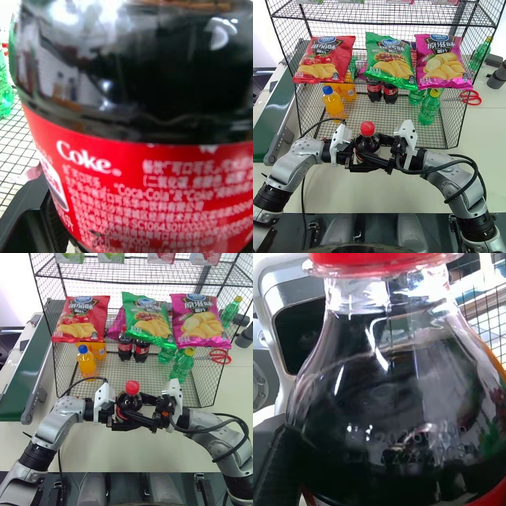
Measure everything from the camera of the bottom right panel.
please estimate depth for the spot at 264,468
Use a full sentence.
The spot at 264,468 has a depth from the camera of 6.4 centimetres.
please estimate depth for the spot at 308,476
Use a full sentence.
The spot at 308,476 has a depth from the camera of 7.3 centimetres.
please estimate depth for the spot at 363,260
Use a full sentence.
The spot at 363,260 has a depth from the camera of 6.2 centimetres.
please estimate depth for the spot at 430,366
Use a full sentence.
The spot at 430,366 has a depth from the camera of 7.0 centimetres.
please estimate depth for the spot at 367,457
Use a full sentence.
The spot at 367,457 has a depth from the camera of 6.5 centimetres.
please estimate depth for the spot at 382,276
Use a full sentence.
The spot at 382,276 has a depth from the camera of 6.4 centimetres.
